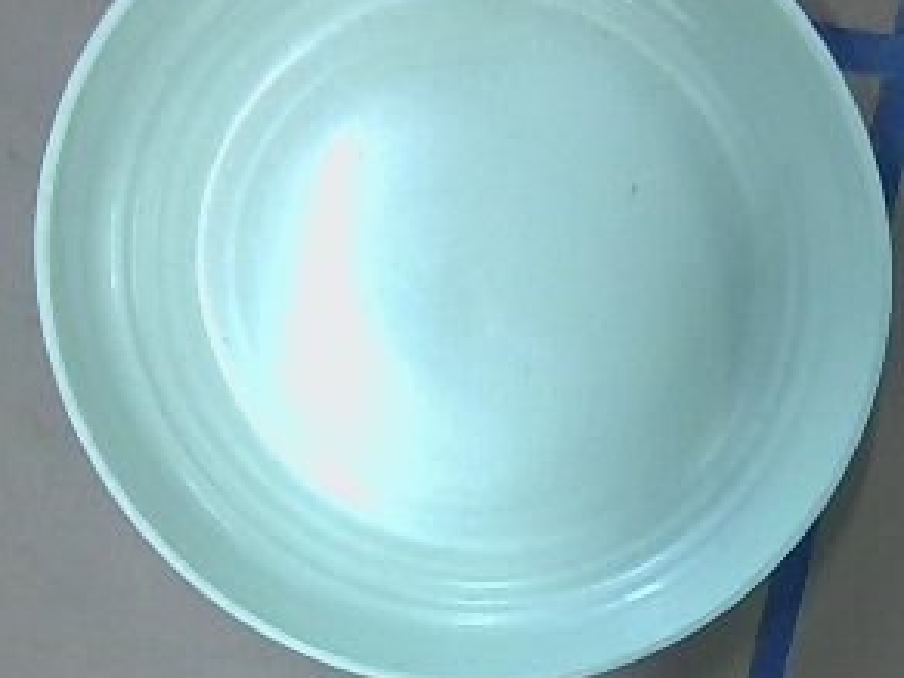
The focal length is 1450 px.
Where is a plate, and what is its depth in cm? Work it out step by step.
Location: (462, 252)
Edge pixels: (38, 263), (890, 263)
Size in the image = 890 - 38 = 852 px
Real size: about 19.7 cm
Distance from the camera = focal length * real size / size in the image = 1450 * 19.7 / 852 = 33.5 cm
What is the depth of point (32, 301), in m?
0.363
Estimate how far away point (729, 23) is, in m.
0.326
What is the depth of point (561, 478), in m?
0.375
